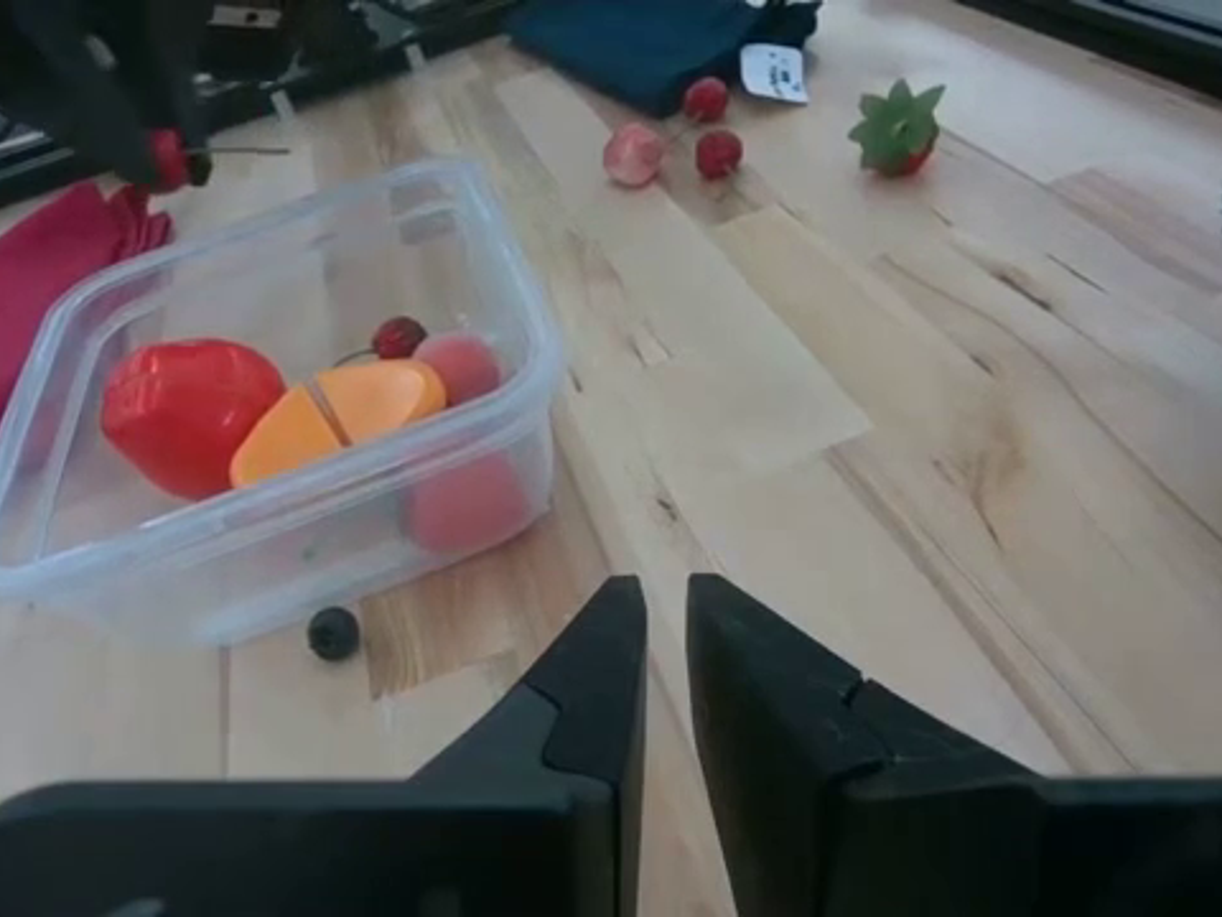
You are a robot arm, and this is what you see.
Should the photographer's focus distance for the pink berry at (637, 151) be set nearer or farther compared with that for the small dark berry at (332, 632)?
farther
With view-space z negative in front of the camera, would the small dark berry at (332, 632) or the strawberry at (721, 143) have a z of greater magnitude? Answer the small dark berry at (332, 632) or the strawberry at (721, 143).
the strawberry
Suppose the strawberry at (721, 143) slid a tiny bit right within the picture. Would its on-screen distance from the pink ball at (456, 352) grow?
yes
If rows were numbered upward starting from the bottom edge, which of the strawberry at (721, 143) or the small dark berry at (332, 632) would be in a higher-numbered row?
the strawberry
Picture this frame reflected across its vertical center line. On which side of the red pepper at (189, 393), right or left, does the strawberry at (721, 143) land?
left
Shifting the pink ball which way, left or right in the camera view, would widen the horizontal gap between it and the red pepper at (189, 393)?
right
